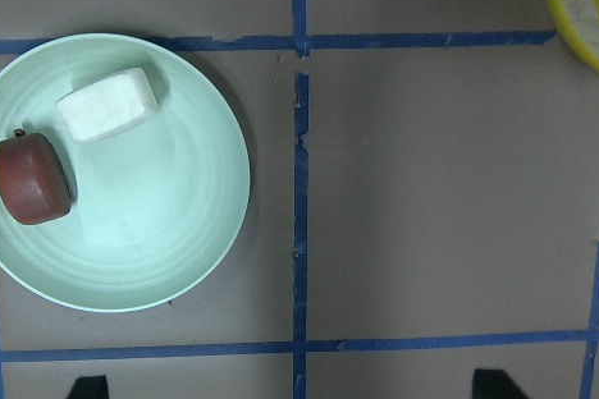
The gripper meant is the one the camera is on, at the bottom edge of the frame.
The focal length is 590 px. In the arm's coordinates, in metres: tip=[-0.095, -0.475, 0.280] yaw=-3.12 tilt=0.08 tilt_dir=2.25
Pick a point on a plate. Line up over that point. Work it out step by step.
Plate: pixel (158, 188)
Spot straight below the gripper: (242, 193)
Offset right in the image ≈ -0.062 m
Offset up in the image ≈ 0.001 m
Image right, in the arm's axes = (cos(yaw), sin(yaw)) = (cos(-3.12), sin(-3.12)) = (-1.000, -0.022)
Image up, in the arm's axes = (-sin(yaw), cos(yaw)) = (0.022, -1.000)
Move = offset right × image right + offset up × image up = -0.062 × (-1.000, -0.022) + 0.001 × (0.022, -1.000) = (0.062, 0.000) m
New position = tip + move = (-0.095, -0.475) + (0.062, 0.000) = (-0.033, -0.475) m
Distance to move = √(0.062² + 0.000²) = 0.062 m
Lined up to begin with (within 0.02 m)? 0.062 ≥ 0.02, so no
